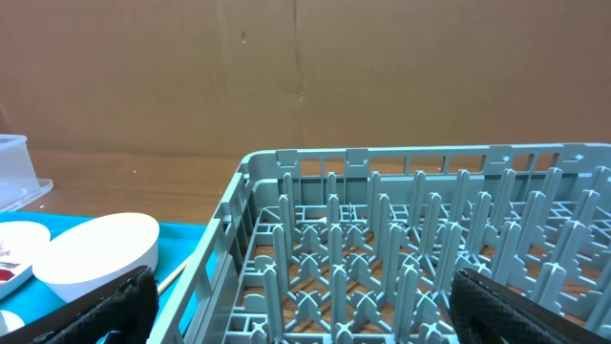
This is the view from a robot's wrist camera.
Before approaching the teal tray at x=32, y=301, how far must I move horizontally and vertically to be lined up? 285 mm to the left and 188 mm down.
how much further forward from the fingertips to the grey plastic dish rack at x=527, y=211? About 200 mm.
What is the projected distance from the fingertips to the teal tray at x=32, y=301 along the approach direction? About 163 mm.
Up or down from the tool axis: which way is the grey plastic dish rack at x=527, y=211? Down.
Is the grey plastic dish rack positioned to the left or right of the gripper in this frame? Right.
